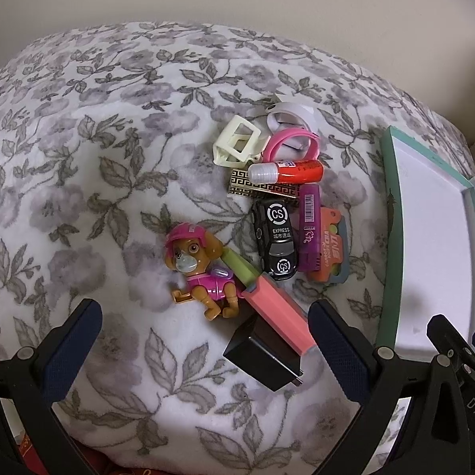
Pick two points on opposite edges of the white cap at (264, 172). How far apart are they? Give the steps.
Physical size ≈ 2.7 cm
Endpoints: (247, 173), (278, 172)
Size in the image = √((278 − 247)² + (173 − 172)²) = 31 px
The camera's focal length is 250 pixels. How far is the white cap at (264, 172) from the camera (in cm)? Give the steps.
Distance = focal length × physical size / size in the image = 250 × 2.7 / 31 = 21.8 cm
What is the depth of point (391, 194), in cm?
22.0
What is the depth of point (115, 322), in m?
0.188
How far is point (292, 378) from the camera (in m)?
0.138
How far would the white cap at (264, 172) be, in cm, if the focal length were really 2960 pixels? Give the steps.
Distance = focal length × physical size / size in the image = 2960 × 2.7 / 31 = 257.8 cm
